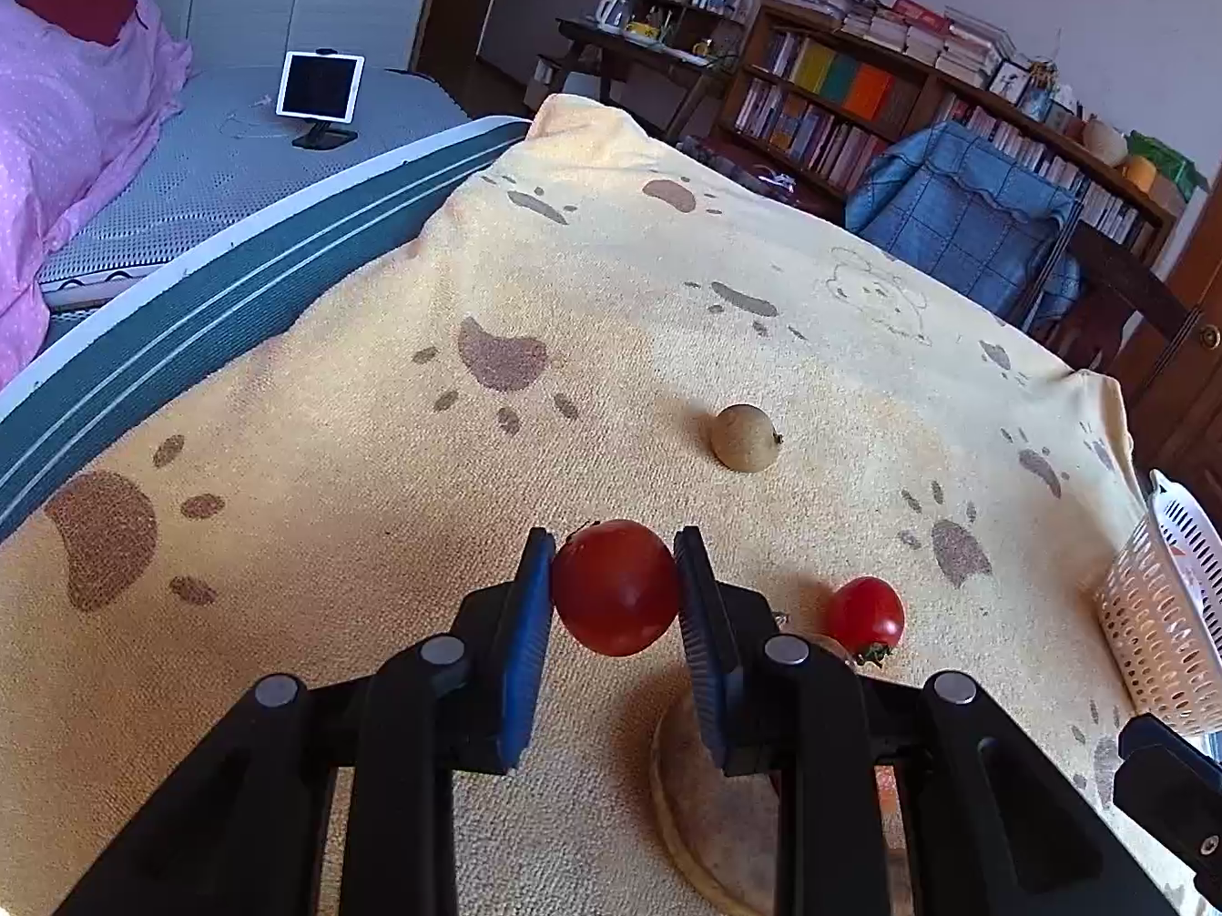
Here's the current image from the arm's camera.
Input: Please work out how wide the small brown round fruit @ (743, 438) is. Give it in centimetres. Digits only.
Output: 2.7
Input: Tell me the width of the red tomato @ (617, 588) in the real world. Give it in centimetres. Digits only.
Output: 2.7
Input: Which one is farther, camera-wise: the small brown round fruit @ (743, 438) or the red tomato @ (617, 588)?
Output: small brown round fruit
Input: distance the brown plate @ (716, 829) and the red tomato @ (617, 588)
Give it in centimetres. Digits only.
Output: 6.6
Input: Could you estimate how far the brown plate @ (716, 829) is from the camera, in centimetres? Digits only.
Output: 10.0
